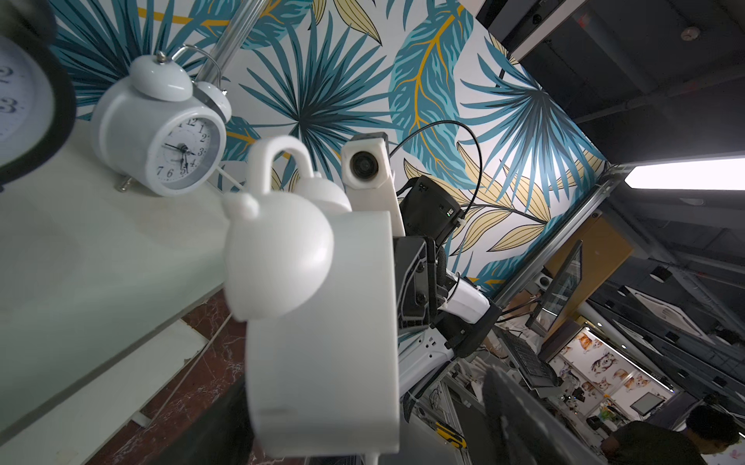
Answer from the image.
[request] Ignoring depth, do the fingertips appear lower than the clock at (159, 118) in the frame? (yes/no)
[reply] Yes.
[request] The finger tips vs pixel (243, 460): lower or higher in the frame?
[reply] Higher.
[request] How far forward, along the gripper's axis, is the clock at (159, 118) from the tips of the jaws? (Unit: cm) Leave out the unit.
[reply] 14.0
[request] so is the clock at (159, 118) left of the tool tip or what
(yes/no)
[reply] Yes.
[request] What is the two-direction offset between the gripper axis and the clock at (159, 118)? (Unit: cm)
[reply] 15.4 left, 7.1 up
